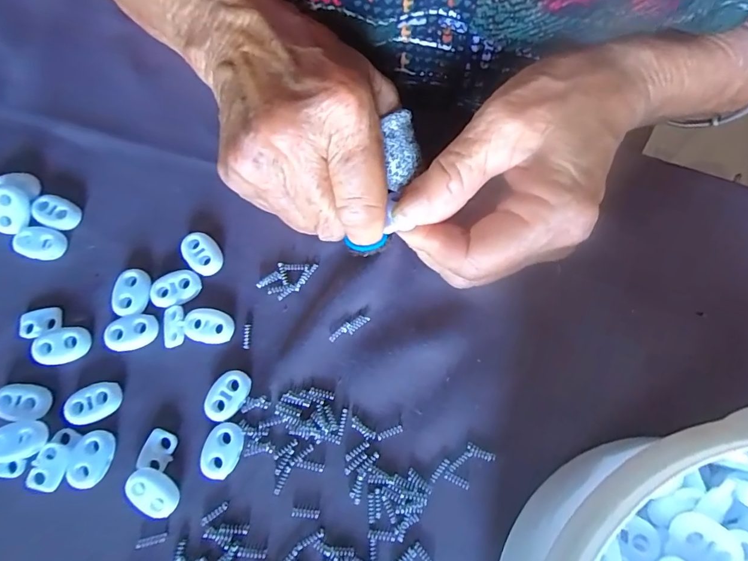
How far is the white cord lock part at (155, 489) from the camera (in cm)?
17.5
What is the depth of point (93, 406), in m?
0.180
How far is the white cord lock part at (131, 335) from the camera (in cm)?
19.1
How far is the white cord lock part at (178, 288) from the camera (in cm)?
19.6
